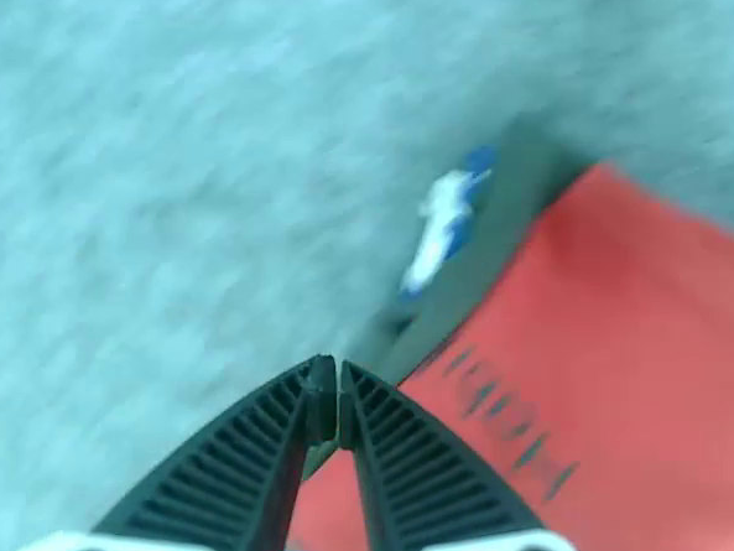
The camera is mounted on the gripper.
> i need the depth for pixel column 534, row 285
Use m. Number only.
0.175
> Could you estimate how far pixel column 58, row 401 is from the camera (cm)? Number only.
21.5
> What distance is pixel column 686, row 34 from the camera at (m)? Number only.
0.209
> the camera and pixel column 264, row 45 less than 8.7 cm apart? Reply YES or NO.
NO
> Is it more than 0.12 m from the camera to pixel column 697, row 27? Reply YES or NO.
YES
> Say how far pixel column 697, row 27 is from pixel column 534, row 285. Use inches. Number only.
4.9
